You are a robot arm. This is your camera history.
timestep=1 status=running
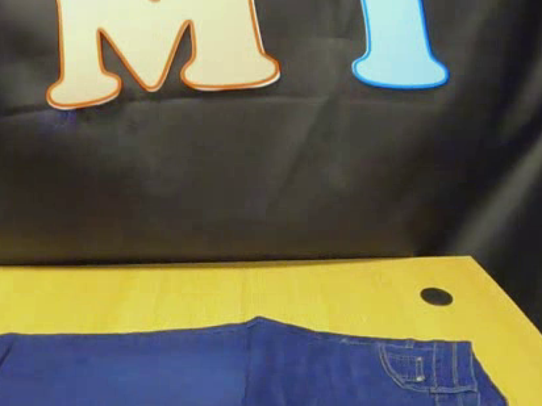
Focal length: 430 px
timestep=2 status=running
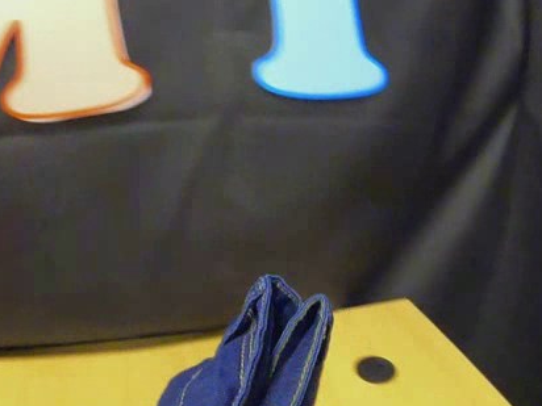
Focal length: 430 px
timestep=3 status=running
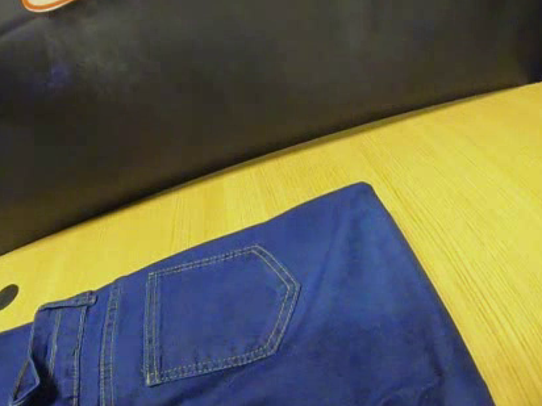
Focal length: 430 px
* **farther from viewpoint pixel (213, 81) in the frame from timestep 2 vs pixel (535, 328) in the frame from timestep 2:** pixel (535, 328) in the frame from timestep 2
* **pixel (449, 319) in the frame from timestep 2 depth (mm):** 725
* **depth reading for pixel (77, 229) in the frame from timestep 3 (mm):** 598
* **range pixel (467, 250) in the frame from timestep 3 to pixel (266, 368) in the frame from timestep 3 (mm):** 213
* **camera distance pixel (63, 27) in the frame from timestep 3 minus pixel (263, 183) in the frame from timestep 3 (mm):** -132
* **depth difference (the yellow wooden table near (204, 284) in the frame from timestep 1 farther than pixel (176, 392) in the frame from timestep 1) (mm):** 251
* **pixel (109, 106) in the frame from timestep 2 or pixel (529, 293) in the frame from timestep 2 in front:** pixel (109, 106) in the frame from timestep 2
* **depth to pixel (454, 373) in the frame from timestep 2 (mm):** 466
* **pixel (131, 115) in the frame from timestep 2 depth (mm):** 422
